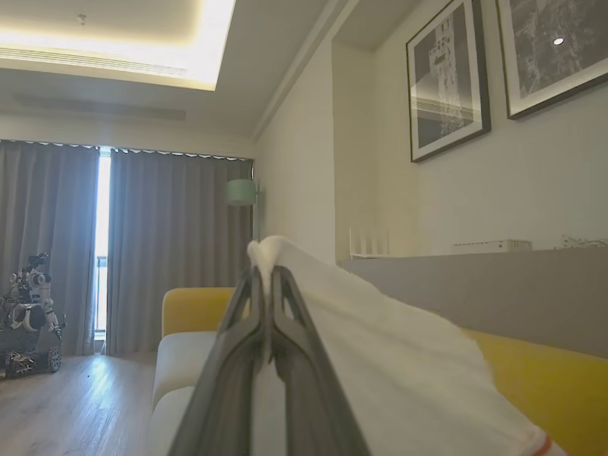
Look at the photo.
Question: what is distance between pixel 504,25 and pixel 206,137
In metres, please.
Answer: 2.96 meters

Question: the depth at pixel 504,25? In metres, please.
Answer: 1.27 meters

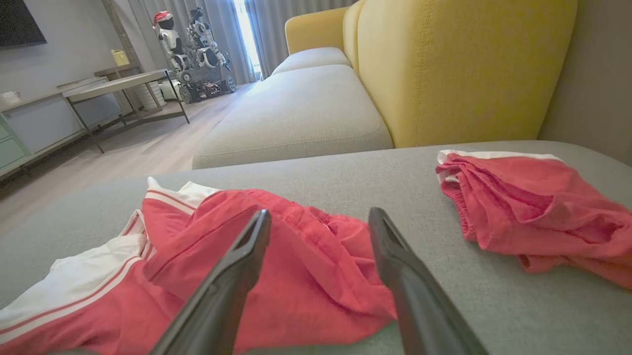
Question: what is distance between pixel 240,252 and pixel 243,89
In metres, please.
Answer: 3.59 meters

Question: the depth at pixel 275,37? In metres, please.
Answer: 3.25 meters

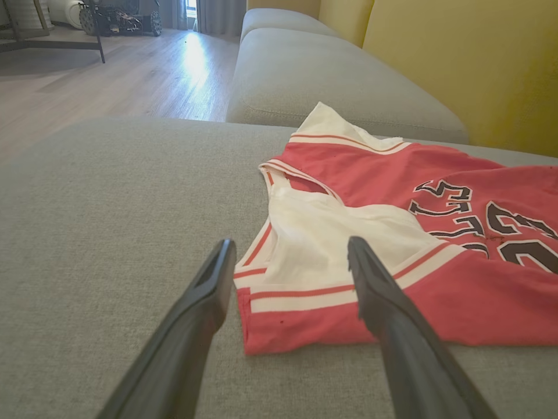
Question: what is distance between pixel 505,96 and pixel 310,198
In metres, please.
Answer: 0.63 meters

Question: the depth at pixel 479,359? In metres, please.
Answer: 0.16 meters

